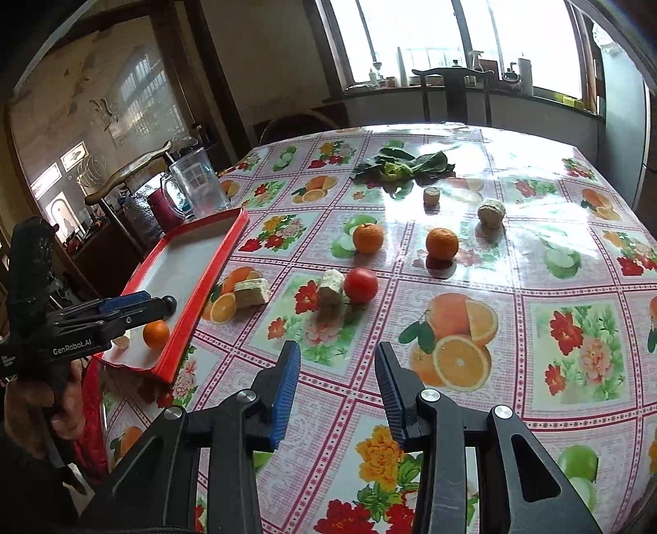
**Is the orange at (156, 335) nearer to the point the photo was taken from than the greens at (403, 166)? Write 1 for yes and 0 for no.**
1

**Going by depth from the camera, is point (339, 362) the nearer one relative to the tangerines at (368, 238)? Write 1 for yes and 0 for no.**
1

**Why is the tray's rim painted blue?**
The tray's rim is actually red, not blue.

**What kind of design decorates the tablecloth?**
It has a patchwork of squares printed with flowers and fruit.

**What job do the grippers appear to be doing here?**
Gathering food items onto a tray

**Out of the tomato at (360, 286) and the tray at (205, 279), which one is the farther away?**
the tray

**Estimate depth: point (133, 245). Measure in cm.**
67 centimetres

